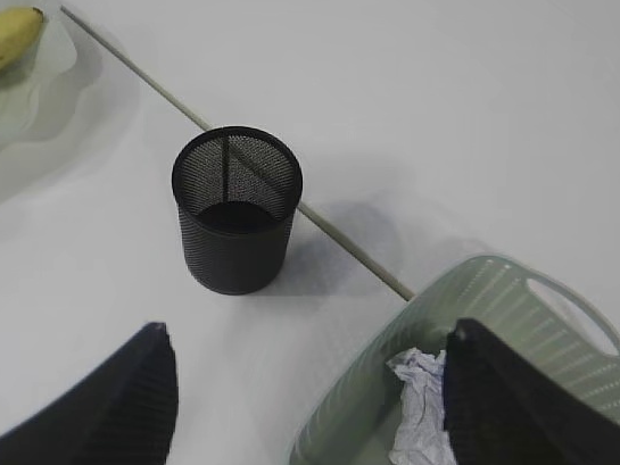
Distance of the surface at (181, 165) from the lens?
14.1 inches

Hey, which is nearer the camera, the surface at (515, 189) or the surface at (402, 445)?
the surface at (402, 445)

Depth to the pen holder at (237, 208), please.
17.5 inches

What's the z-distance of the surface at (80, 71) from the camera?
20.0 inches

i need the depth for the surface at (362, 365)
13.7 inches

